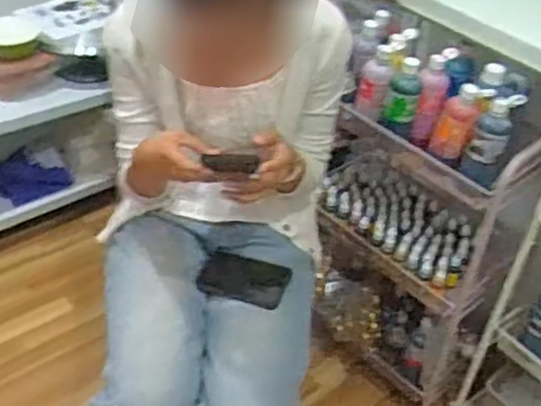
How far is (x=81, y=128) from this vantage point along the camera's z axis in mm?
1910

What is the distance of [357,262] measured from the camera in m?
1.53

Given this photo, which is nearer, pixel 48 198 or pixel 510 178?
pixel 510 178

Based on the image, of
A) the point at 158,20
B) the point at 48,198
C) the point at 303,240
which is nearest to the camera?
the point at 158,20

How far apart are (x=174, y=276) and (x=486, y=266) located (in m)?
0.68

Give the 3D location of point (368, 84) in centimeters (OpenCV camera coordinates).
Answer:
(18.2, -21.8, 129.0)

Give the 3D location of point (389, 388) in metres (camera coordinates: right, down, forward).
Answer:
(0.266, 0.412, 1.577)

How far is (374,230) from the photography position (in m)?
1.45

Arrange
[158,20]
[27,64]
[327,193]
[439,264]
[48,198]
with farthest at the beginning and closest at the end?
[48,198]
[27,64]
[327,193]
[439,264]
[158,20]

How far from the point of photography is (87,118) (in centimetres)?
191.6

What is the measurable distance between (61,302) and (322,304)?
2.087 feet

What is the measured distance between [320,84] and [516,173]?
1.227ft

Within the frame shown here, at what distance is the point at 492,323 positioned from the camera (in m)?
1.38

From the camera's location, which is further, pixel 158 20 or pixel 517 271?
pixel 517 271

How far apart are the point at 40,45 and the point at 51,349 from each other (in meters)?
0.71

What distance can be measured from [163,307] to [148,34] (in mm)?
395

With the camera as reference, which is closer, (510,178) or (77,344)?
(510,178)

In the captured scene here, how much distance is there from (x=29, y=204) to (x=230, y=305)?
95.9 cm

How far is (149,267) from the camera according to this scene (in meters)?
1.06

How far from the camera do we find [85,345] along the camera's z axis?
163.4 centimetres

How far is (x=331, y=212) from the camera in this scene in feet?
4.89

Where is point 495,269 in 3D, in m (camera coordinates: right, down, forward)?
(0.445, 0.131, 1.389)

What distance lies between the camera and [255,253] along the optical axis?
44.45 inches
